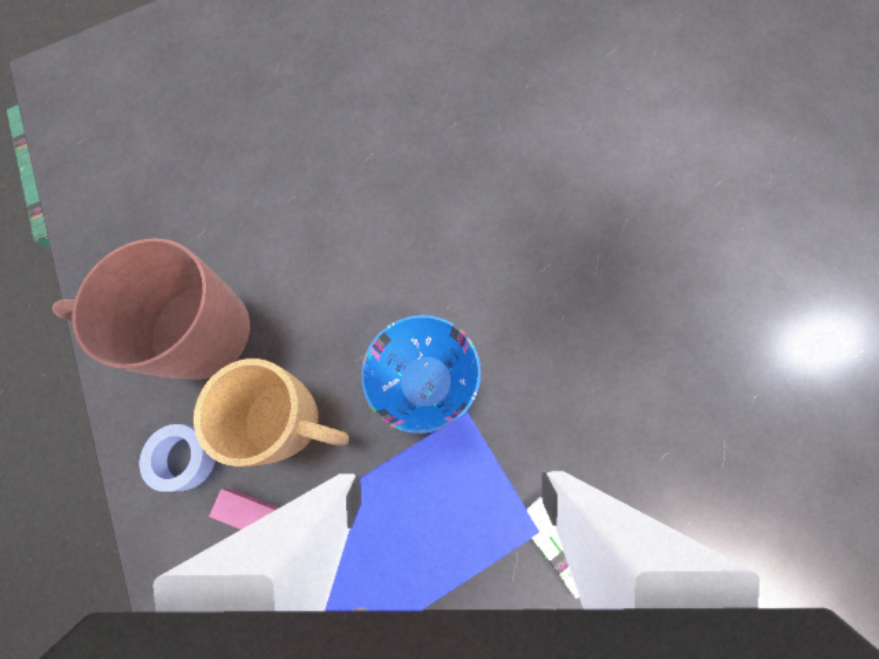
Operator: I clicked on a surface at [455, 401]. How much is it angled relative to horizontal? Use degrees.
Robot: 56
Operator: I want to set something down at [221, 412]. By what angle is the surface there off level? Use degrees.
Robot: 86
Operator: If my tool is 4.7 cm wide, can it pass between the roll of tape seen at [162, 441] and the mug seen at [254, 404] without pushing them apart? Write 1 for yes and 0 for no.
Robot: 0
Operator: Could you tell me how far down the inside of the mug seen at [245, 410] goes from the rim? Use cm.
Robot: 5.5
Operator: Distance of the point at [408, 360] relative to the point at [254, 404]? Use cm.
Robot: 12.9
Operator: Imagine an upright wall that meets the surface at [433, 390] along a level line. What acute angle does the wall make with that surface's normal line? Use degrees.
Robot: 0
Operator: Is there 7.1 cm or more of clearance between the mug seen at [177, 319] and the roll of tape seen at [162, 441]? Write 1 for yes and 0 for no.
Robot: 0
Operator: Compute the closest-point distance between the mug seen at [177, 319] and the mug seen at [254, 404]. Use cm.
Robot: 2.6
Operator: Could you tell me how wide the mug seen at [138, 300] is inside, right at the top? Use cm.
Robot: 9.3
